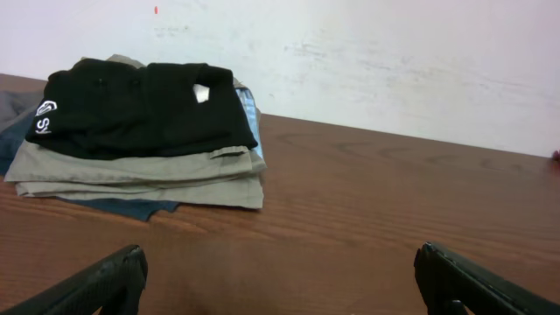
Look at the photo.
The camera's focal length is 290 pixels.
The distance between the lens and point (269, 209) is 36.1 centimetres.
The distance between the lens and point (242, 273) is 27.5 centimetres.
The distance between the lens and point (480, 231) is 39.9 centimetres.
